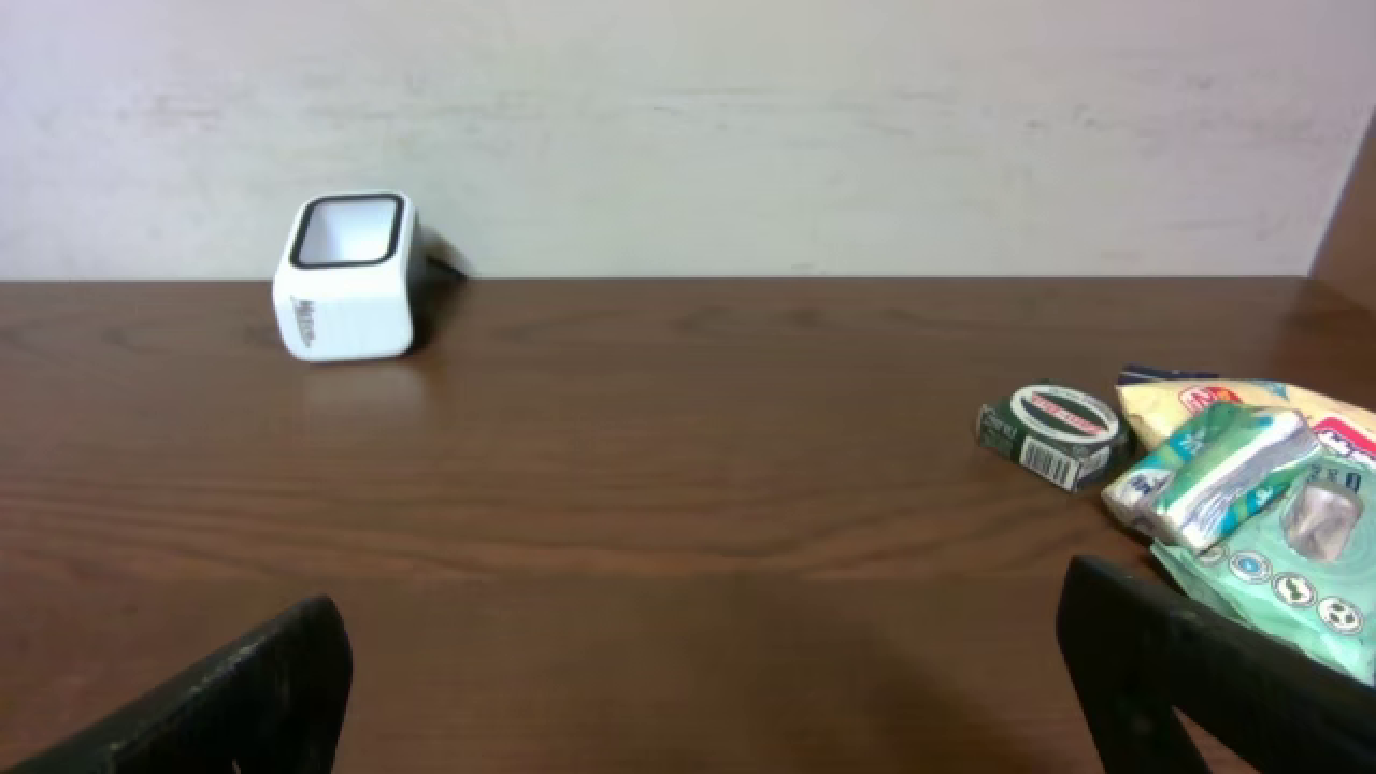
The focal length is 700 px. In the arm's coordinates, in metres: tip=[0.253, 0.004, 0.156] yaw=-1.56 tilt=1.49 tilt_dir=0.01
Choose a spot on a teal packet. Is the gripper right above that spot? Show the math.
Teal packet: at (1297, 594)
Going straight down, the gripper lands: below the picture
Gap right in the picture ≈ 0.241 m
Gap up in the picture ≈ 0.130 m
Picture right, in the arm's axes = (cos(yaw), sin(yaw)) = (cos(-1.56), sin(-1.56)) = (0.011, -1.000)
Picture up, in the arm's axes = (-sin(yaw), cos(yaw)) = (1.000, 0.011)
Move = gap right * picture right + gap up * picture up = 0.241 * (0.011, -1.000) + 0.130 * (1.000, 0.011) = (0.133, -0.240) m
Goal = tip + move = (0.253, 0.004) + (0.133, -0.240) = (0.386, -0.236) m
Distance to move = sqrt(0.133^2 + (-0.240)^2) = 0.274 m
Lined up (within 0.02 m)? 0.274 >= 0.02, so no
